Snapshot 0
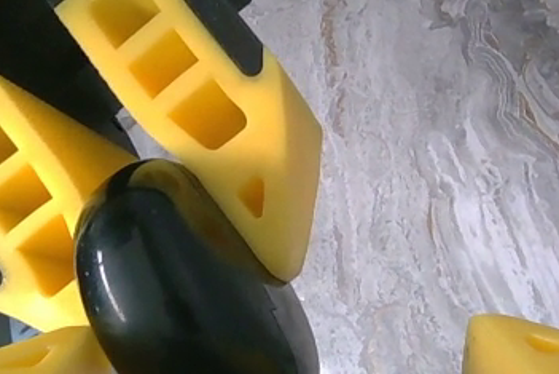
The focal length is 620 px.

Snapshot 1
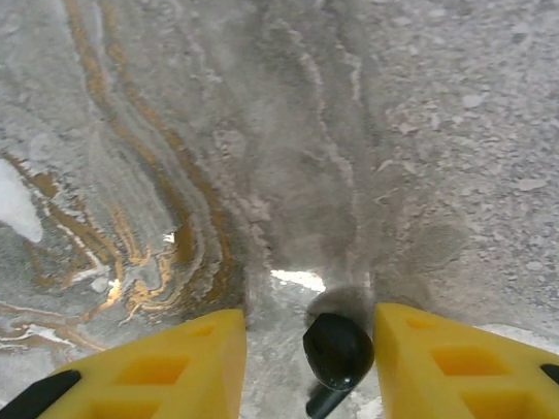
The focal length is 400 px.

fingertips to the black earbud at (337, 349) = 0.8 centimetres.
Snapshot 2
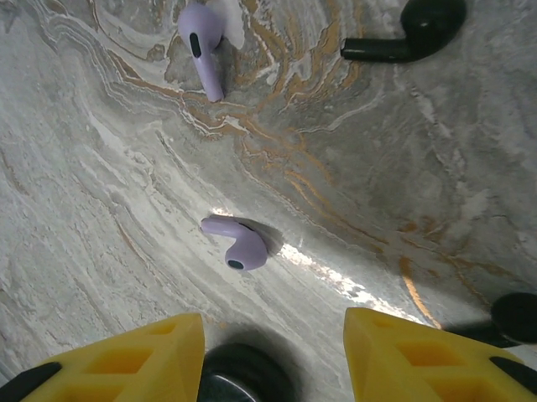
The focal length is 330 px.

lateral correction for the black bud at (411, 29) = Right 3.7 centimetres.
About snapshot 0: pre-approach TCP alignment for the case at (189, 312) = Left 1.3 centimetres; up 1.1 centimetres.
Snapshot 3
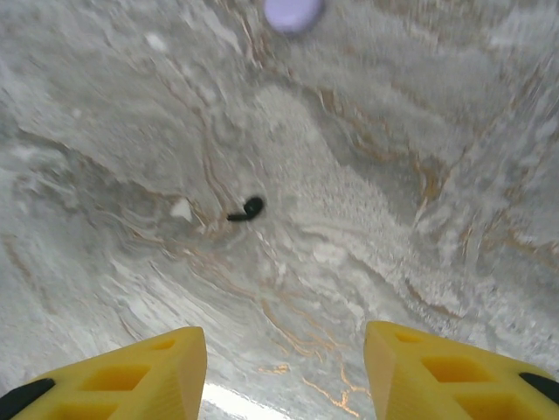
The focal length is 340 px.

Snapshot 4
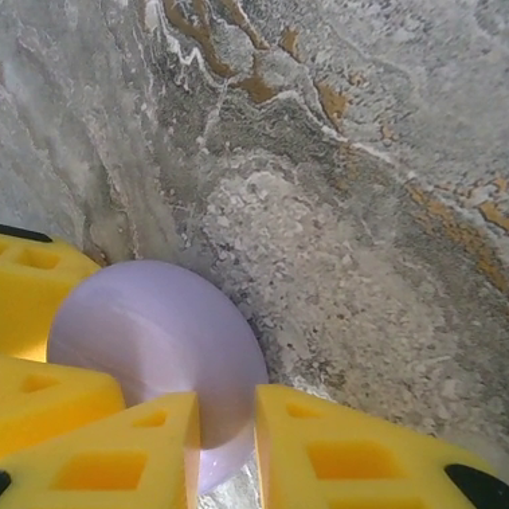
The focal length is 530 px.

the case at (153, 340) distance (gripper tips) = 1.8 centimetres.
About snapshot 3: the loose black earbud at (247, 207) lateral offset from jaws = Left 2.6 centimetres.
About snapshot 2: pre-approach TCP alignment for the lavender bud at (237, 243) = Left 1.3 centimetres; up 0.4 centimetres.
